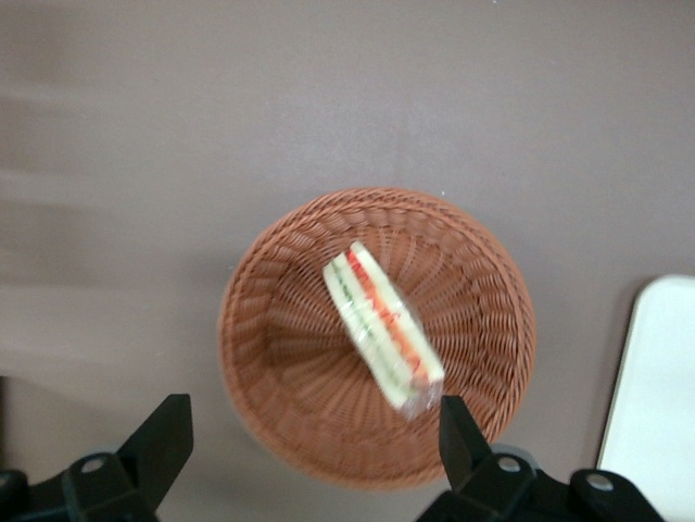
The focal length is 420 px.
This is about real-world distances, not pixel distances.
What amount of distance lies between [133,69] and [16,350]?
32.6 cm

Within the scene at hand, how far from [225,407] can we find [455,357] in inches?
10.04

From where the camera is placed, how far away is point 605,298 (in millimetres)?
433

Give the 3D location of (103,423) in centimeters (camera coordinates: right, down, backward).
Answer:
(-27.6, 17.5, -46.8)

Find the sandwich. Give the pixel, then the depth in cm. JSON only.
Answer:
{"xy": [382, 328], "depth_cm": 34.3}

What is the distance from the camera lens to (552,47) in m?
0.398

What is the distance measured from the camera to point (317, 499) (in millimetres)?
477

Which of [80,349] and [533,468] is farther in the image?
[80,349]

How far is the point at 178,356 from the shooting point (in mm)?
454

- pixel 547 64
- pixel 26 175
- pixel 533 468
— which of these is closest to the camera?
pixel 533 468

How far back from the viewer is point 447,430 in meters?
0.133

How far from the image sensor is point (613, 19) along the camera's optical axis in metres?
0.393

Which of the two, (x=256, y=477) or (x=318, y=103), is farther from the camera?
(x=256, y=477)

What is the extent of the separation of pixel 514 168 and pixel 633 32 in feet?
0.533

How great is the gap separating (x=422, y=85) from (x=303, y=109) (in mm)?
118

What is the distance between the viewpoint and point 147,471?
116mm

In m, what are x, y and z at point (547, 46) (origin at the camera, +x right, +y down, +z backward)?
(0.188, -0.210, -0.398)

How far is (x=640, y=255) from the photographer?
425 mm

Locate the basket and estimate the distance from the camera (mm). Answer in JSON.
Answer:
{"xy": [278, 326], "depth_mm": 433}
